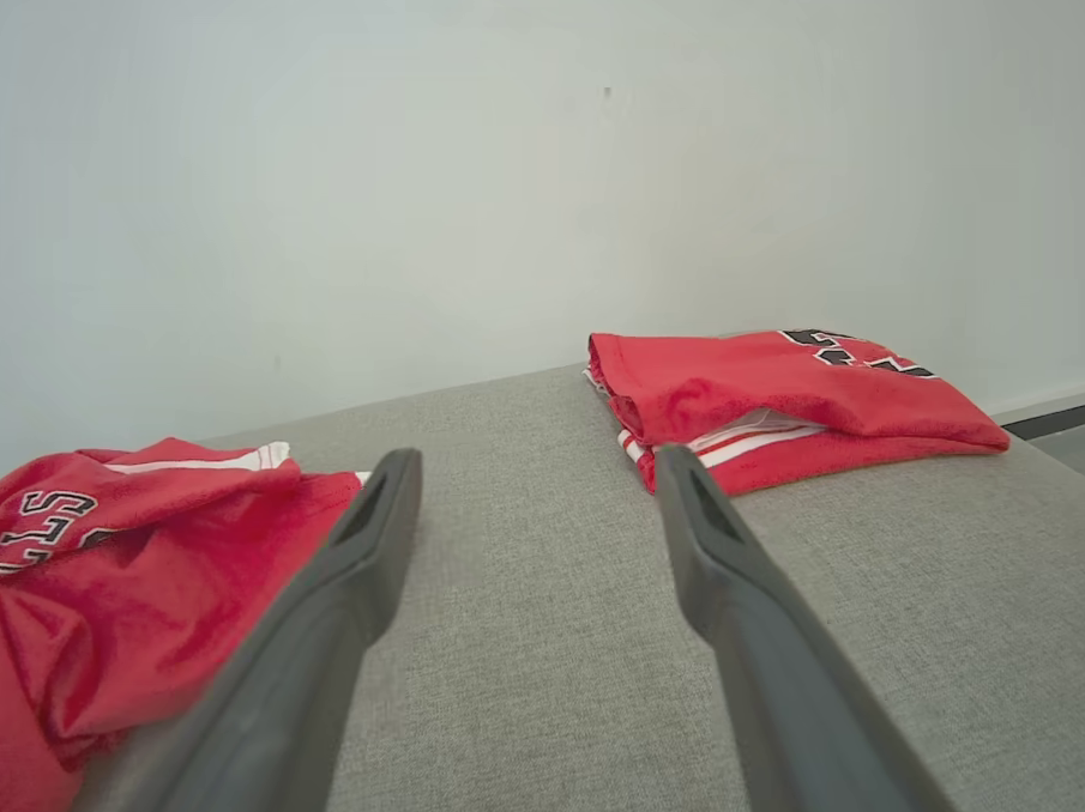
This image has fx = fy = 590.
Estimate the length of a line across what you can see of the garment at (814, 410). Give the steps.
Actual size ≈ 20.8 cm
Endpoints: (615, 415), (976, 407)
Size in the image = √((976 − 615)² + (415 − 407)²) = 361 px
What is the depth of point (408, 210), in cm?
57.5
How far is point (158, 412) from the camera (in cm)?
61.2
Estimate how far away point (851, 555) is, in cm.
25.8
